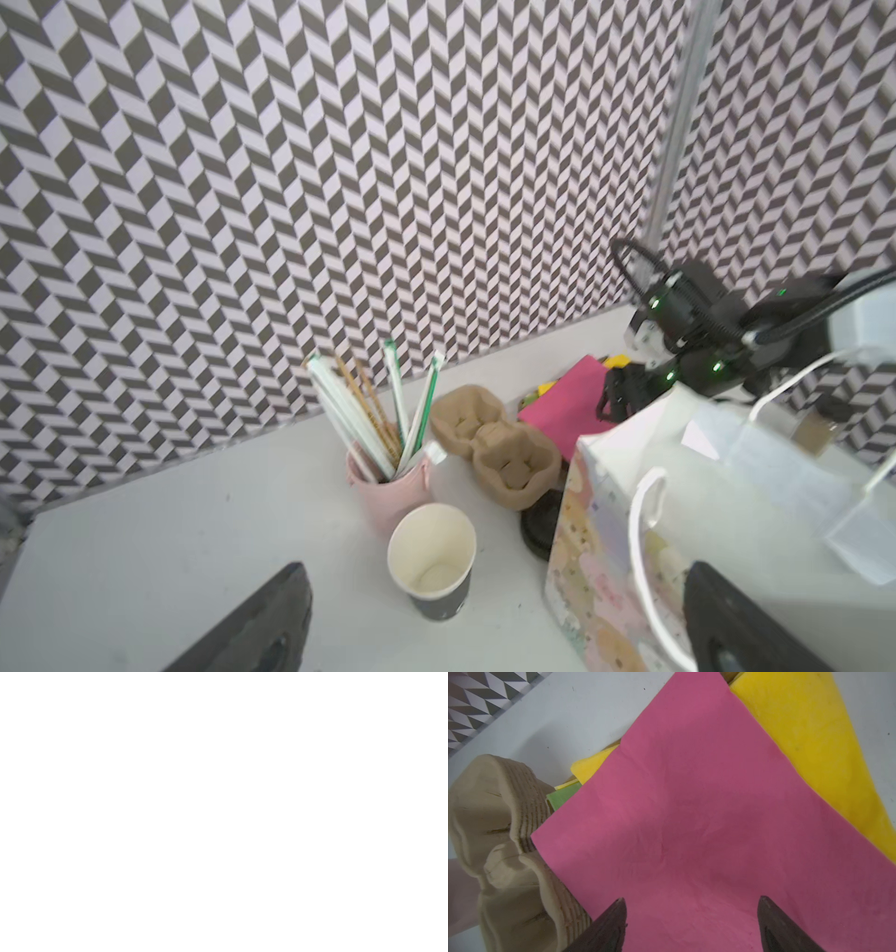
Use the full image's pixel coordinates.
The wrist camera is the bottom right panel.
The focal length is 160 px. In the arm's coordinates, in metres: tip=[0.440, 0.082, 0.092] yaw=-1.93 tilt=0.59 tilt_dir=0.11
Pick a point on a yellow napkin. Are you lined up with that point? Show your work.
Yellow napkin: at (800, 733)
Where the gripper would land: (692, 893)
Gap right in the image ≈ 0.071 m
Gap up in the image ≈ 0.101 m
Image right, in the arm's axes = (cos(yaw), sin(yaw)) = (cos(-1.93), sin(-1.93)) = (-0.352, -0.936)
Image up, in the arm's axes = (-sin(yaw), cos(yaw)) = (0.936, -0.352)
Move = gap right × image right + gap up × image up = 0.071 × (-0.352, -0.936) + 0.101 × (0.936, -0.352) = (0.070, -0.102) m
Goal = tip + move = (0.440, 0.082) + (0.070, -0.102) = (0.510, -0.020) m
Distance to move = √(0.070² + (-0.102)²) = 0.124 m
Lined up (within 0.02 m)? 0.124 ≥ 0.02, so no
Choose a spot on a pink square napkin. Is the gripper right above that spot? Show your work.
Pink square napkin: at (689, 805)
Where the gripper would land: (692, 893)
Gap right in the image ≈ 0.000 m
Gap up in the image ≈ 0.060 m
Image right, in the arm's axes = (cos(yaw), sin(yaw)) = (cos(-1.93), sin(-1.93)) = (-0.352, -0.936)
Image up, in the arm's axes = (-sin(yaw), cos(yaw)) = (0.936, -0.352)
Move = gap right × image right + gap up × image up = 0.000 × (-0.352, -0.936) + 0.060 × (0.936, -0.352) = (0.056, -0.021) m
Goal = tip + move = (0.440, 0.082) + (0.056, -0.021) = (0.496, 0.061) m
Distance to move = √(0.056² + (-0.021)²) = 0.060 m
Lined up (within 0.02 m)? 0.060 ≥ 0.02, so no
